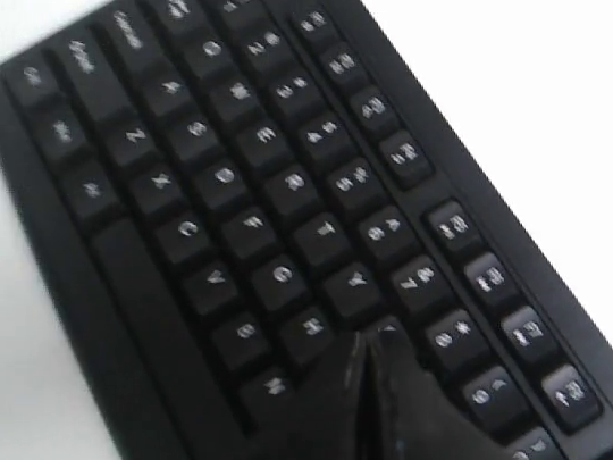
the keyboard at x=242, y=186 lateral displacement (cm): 3.9 left
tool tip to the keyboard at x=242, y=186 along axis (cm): 7.7
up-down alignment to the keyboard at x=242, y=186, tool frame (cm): 2.8 up
